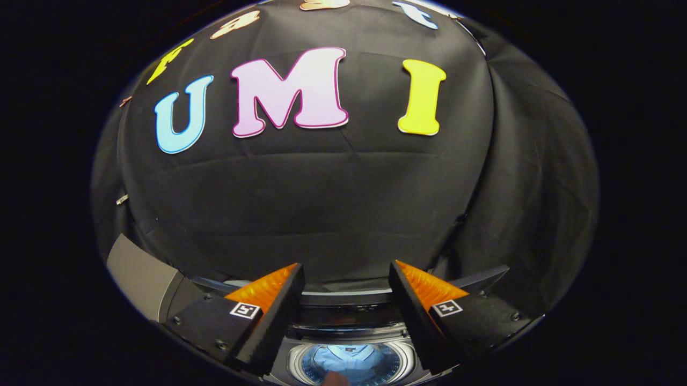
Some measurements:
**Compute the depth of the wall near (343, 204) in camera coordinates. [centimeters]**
Roughly 62.4cm.

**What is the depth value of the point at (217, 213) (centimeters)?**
I'd estimate 58.3cm.

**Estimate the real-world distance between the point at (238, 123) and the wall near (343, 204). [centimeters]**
About 48.9cm.

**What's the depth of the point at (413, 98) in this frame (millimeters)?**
Roughly 440mm from the viewpoint.

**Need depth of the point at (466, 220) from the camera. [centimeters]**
Approximately 69.8cm.

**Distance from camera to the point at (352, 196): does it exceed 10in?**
Yes.

